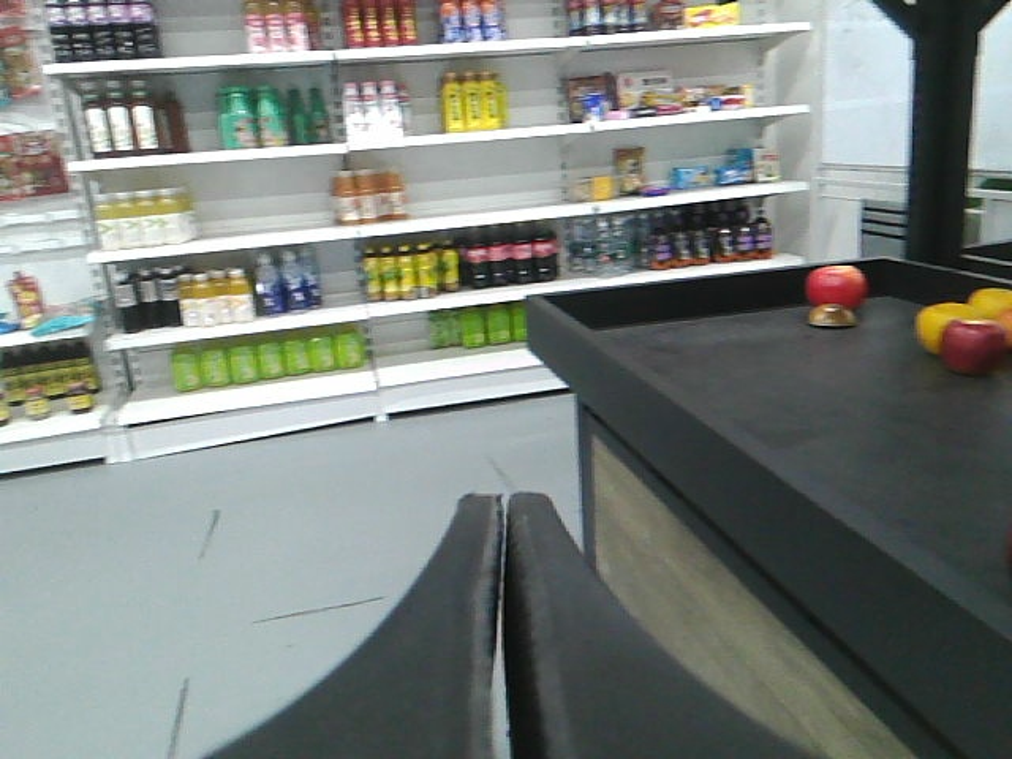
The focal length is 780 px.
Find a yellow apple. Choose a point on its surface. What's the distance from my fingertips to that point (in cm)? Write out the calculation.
Where the fingertips would meet: pixel (502, 552), depth ~ 12.0 cm
Yellow apple: pixel (933, 317), depth ~ 110.6 cm
Forward = object depth - fingertip depth = 110.6 - 12.0 = 98.6 cm
Right of the fingertips ~ 60.8 cm
Down from the fingertips ~ -8.7 cm
Total distance = sqrt(forward**2 + right**2 + down**2) = sqrt(98.6**2 + 60.8**2 + (-8.7)**2) = 116.2 cm
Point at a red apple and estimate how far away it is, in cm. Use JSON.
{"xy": [842, 283], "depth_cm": 132.5}
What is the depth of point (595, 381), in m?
1.065
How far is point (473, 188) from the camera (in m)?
3.180
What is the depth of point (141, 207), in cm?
263.3
